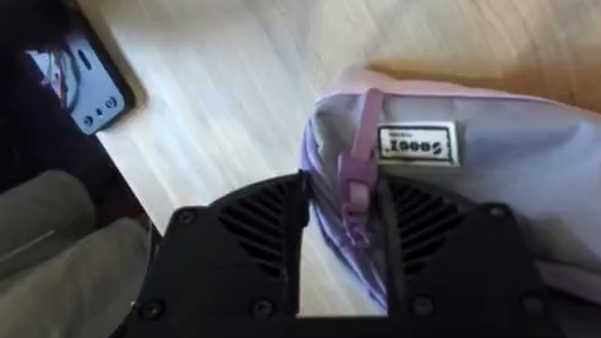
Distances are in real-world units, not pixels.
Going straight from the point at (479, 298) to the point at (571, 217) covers 86 millimeters.
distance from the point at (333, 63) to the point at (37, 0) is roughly 219 millimeters
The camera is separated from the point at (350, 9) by 231 millimeters.
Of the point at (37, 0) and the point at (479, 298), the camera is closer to the point at (479, 298).
